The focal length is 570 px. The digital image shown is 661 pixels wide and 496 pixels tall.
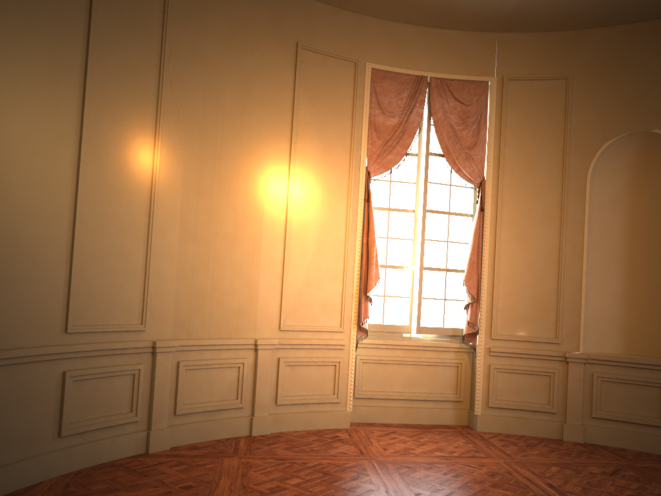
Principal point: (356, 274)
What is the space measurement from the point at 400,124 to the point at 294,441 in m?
3.34

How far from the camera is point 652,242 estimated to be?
599 centimetres

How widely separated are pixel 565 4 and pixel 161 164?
4082mm

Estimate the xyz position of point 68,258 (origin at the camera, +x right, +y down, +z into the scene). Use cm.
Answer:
(-198, -11, 393)

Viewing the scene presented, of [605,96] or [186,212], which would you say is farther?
[605,96]

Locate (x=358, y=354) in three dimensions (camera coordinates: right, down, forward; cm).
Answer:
(2, 86, 613)

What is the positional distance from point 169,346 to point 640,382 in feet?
14.4

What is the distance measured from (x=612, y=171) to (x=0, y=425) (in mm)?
5923

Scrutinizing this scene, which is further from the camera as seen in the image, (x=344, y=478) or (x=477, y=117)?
(x=477, y=117)

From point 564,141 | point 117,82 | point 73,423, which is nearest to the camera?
point 73,423

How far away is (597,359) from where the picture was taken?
226 inches

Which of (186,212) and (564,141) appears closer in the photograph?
(186,212)

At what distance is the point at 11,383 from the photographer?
3552 mm

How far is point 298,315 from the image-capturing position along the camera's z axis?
18.4ft

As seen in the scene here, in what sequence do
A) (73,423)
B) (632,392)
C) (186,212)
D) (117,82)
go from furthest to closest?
(632,392) → (186,212) → (117,82) → (73,423)

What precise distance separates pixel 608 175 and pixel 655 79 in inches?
40.1

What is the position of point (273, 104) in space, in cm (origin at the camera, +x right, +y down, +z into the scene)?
(-80, -162, 545)

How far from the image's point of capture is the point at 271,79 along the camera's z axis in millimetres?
5442

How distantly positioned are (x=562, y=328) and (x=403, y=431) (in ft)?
6.39

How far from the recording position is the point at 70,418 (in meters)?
4.00

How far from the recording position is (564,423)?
19.0 ft

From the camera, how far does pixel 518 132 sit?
610cm

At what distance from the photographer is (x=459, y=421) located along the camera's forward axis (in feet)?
20.4
